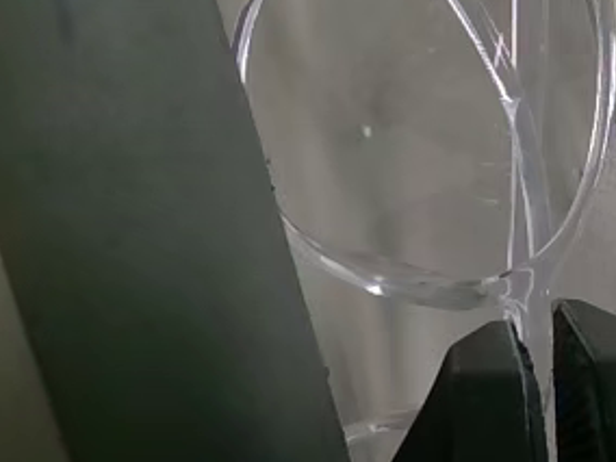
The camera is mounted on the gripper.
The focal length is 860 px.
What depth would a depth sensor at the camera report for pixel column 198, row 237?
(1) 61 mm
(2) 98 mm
(2)
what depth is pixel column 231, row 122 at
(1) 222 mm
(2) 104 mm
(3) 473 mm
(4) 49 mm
(2)
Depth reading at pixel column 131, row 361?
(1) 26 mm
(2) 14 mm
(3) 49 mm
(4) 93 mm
(4)
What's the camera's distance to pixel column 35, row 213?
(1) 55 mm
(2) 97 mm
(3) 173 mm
(2)
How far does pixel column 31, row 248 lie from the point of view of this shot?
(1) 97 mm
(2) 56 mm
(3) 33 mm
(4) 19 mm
(1)
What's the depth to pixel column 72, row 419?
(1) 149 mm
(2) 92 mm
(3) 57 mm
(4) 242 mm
(2)
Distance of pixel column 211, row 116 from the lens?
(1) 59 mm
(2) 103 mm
(2)
